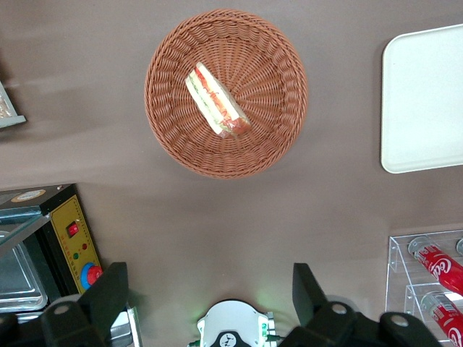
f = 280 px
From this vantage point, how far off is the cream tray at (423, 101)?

approx. 54.1 centimetres

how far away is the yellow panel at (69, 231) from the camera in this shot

approx. 59.1 centimetres

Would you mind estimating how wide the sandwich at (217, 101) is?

approx. 5.5 centimetres

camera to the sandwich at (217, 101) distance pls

approx. 45.6 centimetres

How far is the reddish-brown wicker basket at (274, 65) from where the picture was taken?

approx. 51.5 centimetres

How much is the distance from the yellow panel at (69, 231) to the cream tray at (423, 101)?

approx. 76.5 centimetres

